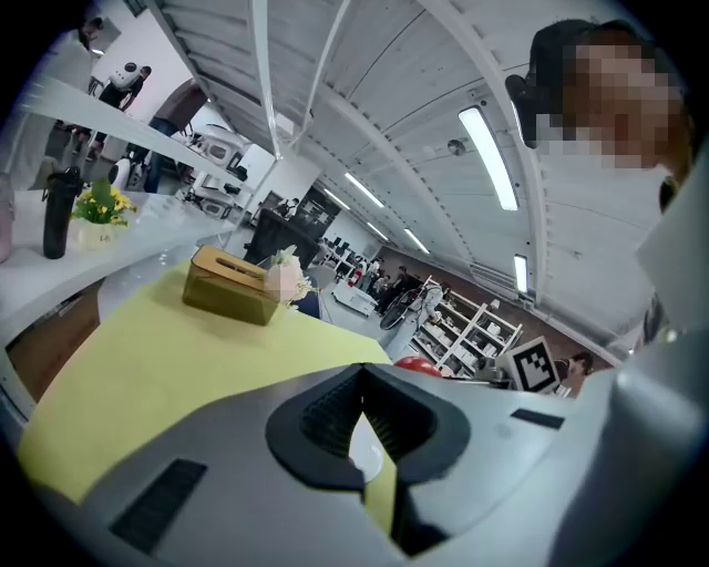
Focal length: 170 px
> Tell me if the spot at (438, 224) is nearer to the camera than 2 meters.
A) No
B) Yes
A) No
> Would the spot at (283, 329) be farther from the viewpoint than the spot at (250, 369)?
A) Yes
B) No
A) Yes
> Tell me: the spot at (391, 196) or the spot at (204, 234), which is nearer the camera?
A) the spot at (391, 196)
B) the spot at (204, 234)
B) the spot at (204, 234)
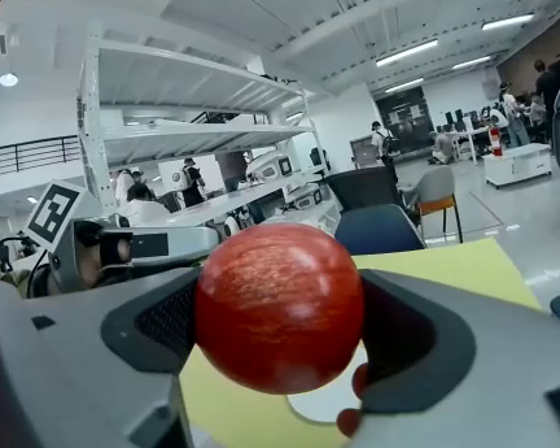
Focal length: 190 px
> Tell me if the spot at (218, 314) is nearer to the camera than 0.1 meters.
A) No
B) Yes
B) Yes
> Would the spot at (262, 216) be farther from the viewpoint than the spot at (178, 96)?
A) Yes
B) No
A) Yes
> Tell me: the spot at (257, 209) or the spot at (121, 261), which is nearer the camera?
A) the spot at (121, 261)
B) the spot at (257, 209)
A) the spot at (121, 261)
